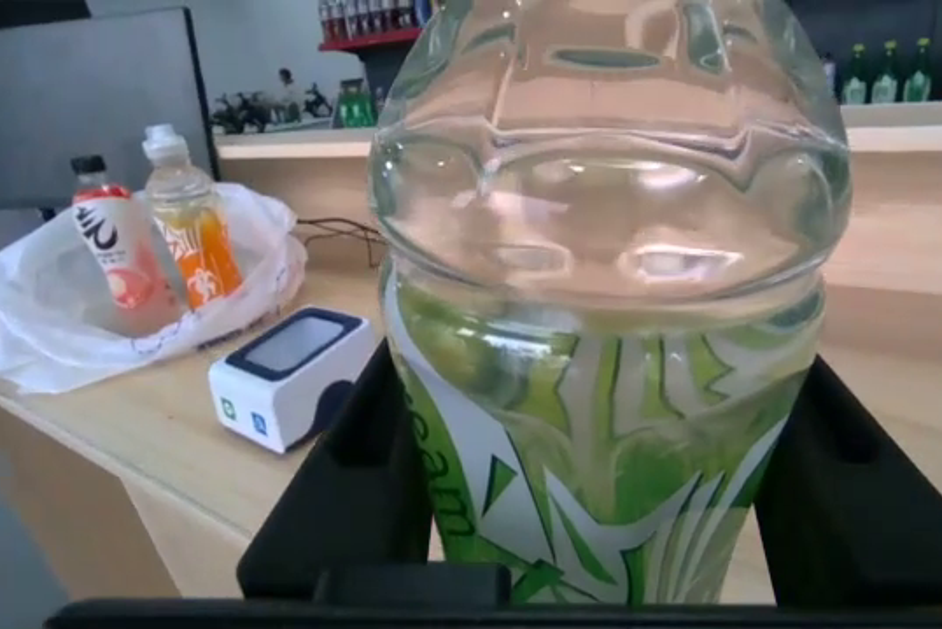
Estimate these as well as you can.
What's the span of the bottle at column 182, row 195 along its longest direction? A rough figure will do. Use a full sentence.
The overall length of the bottle at column 182, row 195 works out to 19cm.
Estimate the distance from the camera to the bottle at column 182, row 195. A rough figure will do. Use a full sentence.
The bottle at column 182, row 195 sits 61cm from the camera.
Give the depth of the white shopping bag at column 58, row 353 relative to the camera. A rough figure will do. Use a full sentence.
Looking through the camera, the white shopping bag at column 58, row 353 is about 61cm away.
